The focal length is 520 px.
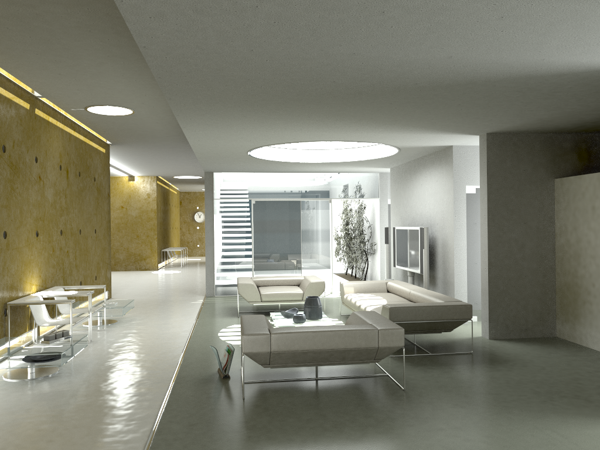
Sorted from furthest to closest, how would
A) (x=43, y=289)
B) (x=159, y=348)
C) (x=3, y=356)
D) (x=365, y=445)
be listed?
1. (x=43, y=289)
2. (x=159, y=348)
3. (x=3, y=356)
4. (x=365, y=445)

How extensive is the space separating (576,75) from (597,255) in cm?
279

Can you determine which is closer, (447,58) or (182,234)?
(447,58)

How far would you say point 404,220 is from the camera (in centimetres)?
1007

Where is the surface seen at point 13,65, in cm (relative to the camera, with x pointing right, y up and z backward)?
(-312, 174, -566)

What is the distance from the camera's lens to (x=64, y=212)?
818 cm

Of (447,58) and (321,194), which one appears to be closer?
(447,58)

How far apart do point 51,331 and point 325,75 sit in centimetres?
584

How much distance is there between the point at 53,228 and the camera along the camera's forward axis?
767 centimetres

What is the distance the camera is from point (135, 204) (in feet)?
59.1

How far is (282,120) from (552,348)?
13.8 ft

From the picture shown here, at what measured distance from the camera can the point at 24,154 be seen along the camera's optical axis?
6616 mm

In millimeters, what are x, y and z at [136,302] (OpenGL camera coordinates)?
(-3330, -1567, -10565)

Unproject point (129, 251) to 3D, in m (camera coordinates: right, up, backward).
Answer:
(-5.89, -0.90, -17.98)

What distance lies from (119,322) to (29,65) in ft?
13.9

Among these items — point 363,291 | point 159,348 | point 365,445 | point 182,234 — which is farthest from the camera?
point 182,234

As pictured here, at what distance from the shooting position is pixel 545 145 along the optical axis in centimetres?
690

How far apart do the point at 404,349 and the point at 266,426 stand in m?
1.50

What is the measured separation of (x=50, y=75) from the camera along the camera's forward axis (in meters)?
6.04

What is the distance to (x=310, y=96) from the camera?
15.6ft

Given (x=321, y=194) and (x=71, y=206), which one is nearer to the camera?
(x=71, y=206)

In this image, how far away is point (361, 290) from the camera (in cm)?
842

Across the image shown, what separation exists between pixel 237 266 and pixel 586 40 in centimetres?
888
